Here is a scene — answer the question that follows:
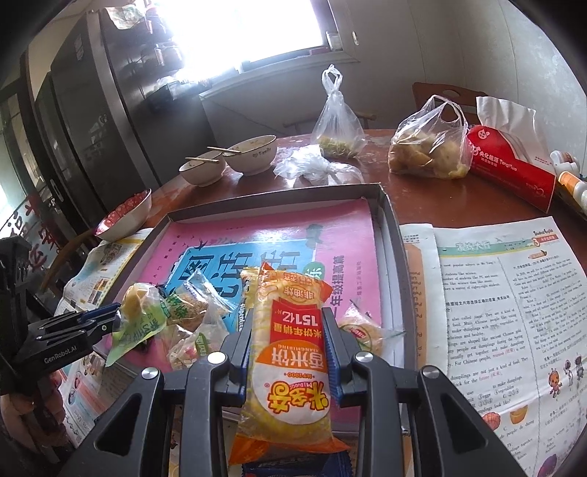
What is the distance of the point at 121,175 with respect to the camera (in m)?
0.747

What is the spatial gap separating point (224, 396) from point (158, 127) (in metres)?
1.118

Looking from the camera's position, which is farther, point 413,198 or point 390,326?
point 413,198

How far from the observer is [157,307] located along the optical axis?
0.155 m

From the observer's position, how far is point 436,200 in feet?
0.805

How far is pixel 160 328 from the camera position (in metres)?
0.149

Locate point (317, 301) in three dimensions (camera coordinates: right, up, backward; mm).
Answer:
(13, -22, -111)

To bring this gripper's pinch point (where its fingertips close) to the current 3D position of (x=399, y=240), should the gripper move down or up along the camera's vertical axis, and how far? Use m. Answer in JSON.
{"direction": "up", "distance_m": 0.049}

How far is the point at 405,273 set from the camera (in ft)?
0.456

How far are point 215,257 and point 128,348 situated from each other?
0.139 m

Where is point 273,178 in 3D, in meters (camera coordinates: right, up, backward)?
(-0.033, 0.146, -0.401)

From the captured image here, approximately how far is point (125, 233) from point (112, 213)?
0.460ft

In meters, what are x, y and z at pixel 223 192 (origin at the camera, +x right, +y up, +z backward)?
(-0.128, 0.123, -0.408)

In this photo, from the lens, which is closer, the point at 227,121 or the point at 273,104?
the point at 273,104

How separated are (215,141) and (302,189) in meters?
1.249

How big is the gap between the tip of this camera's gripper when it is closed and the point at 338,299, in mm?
54

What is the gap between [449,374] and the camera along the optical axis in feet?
0.364

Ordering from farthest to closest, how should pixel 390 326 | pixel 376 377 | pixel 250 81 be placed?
1. pixel 250 81
2. pixel 390 326
3. pixel 376 377

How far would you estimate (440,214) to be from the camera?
0.225m

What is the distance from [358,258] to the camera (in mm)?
190

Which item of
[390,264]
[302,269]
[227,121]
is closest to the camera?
[390,264]

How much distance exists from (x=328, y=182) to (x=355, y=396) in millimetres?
259

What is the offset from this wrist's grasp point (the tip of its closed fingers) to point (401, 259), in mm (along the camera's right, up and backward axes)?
(79, 35, -20)

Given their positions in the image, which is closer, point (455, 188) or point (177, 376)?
point (177, 376)

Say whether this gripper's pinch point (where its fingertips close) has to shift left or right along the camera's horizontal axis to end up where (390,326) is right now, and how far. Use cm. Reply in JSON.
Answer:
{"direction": "right", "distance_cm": 6.8}

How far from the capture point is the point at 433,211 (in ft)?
0.763

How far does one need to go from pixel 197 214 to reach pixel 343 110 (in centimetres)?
31.4
